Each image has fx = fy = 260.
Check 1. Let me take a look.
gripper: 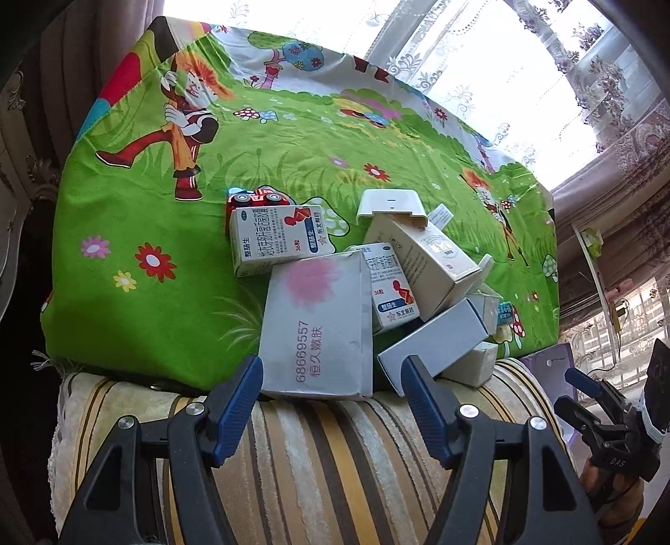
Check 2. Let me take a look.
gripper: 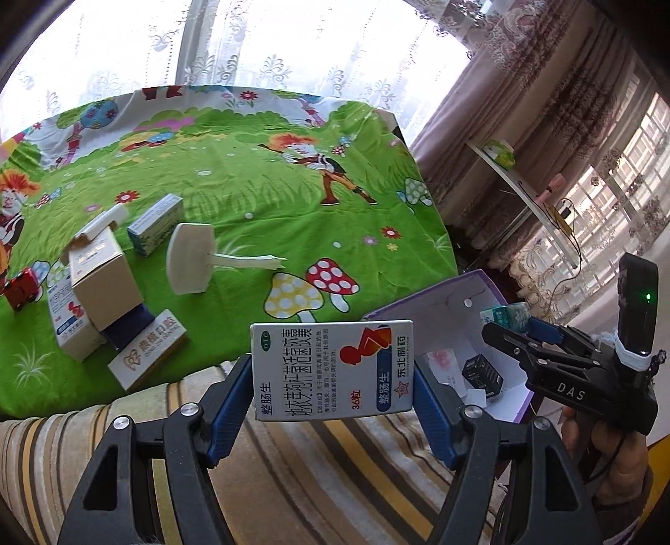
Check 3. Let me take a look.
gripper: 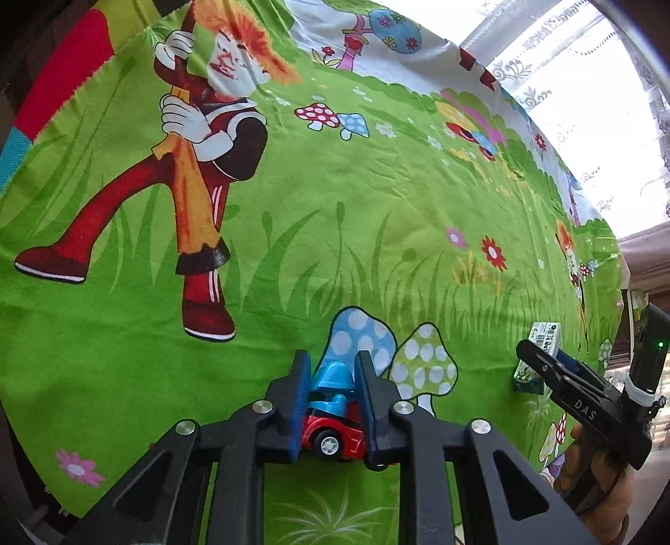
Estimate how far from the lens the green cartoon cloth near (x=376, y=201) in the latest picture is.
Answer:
17.0 cm
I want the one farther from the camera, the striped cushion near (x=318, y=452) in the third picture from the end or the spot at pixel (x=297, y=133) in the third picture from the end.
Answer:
the spot at pixel (x=297, y=133) in the third picture from the end
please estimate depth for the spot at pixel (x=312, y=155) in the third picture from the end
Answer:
28.8 cm
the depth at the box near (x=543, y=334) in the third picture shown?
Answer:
18.3 cm
